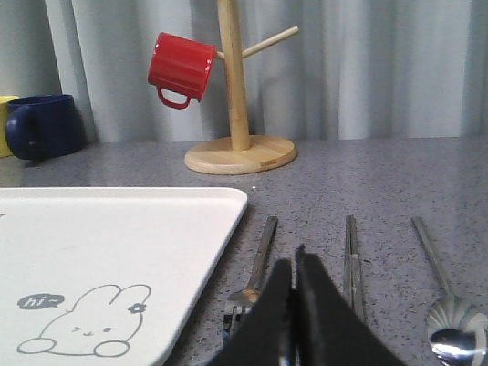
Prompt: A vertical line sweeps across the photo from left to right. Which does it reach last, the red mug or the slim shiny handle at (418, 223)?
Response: the slim shiny handle

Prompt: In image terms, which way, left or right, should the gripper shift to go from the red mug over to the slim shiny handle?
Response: right

